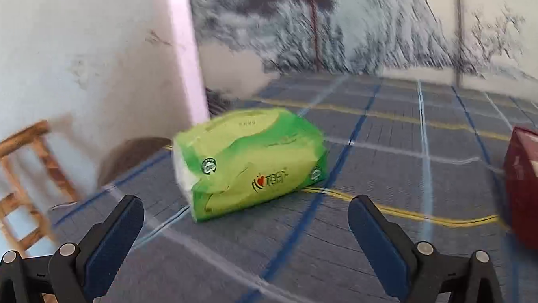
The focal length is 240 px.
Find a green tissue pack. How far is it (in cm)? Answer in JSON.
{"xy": [249, 161], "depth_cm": 19.9}
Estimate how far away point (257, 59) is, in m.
0.864
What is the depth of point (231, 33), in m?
0.862
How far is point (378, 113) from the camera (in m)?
0.368
